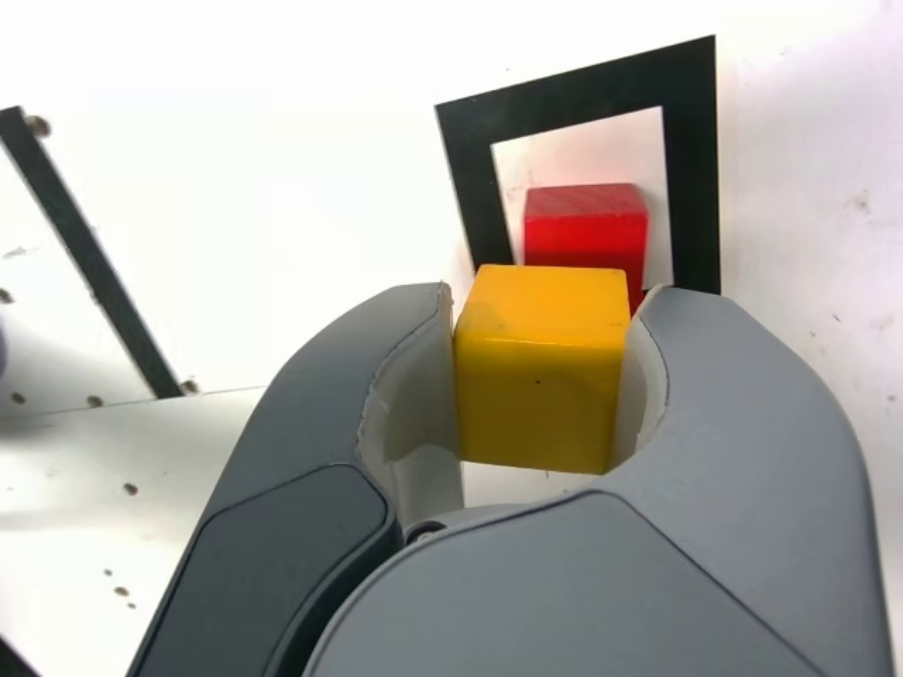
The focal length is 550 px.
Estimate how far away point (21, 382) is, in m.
0.31
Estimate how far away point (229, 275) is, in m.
0.25
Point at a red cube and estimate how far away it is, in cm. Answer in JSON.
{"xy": [586, 234], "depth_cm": 17.8}
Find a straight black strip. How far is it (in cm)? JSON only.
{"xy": [85, 254], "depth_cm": 26.0}
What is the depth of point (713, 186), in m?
0.20
